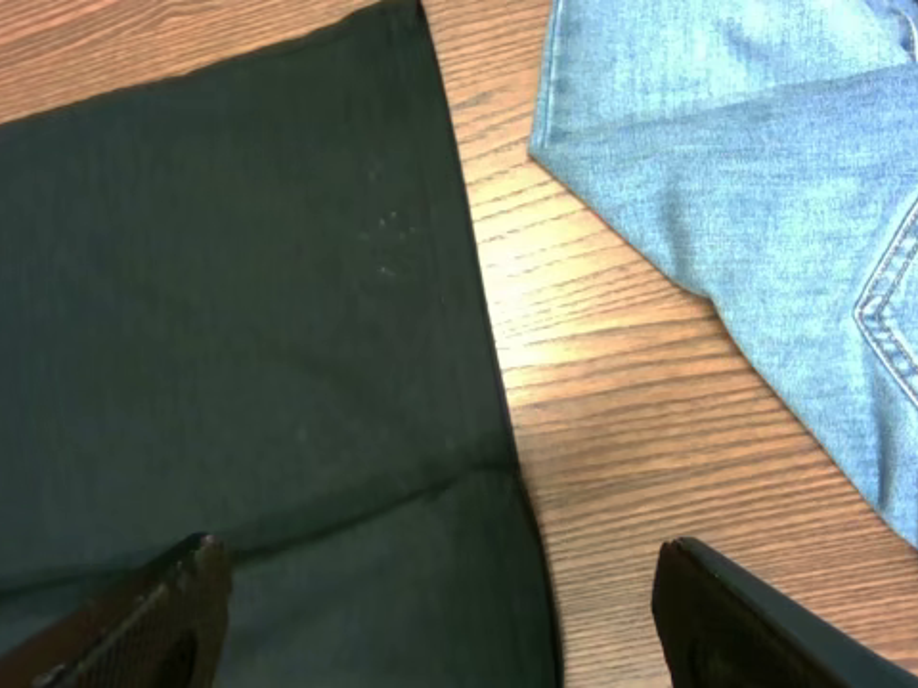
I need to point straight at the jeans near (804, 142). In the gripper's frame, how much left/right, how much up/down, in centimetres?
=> Right by 15.0 centimetres / up by 4.0 centimetres.
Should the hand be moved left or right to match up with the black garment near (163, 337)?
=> Left.
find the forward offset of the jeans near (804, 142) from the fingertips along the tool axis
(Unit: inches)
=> 7.8 inches.
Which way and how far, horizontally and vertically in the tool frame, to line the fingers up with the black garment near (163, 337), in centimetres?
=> Left by 14.2 centimetres / down by 5.7 centimetres.
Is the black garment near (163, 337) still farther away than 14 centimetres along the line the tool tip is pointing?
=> Yep.
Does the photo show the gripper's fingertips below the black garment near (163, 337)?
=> Yep.
